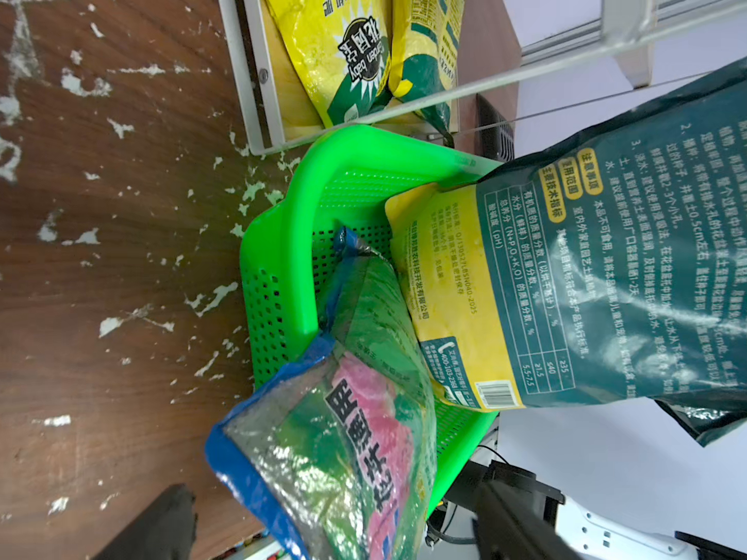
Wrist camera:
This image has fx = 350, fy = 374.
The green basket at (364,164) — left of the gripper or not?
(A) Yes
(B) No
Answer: (B) No
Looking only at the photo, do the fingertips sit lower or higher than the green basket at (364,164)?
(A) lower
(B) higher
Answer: (A) lower
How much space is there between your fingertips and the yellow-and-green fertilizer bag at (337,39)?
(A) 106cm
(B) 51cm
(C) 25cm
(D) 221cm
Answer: (C) 25cm
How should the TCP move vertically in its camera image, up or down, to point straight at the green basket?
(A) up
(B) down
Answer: (A) up
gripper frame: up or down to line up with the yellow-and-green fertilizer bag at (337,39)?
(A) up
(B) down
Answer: (A) up
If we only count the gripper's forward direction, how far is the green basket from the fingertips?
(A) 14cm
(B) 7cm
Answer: (A) 14cm
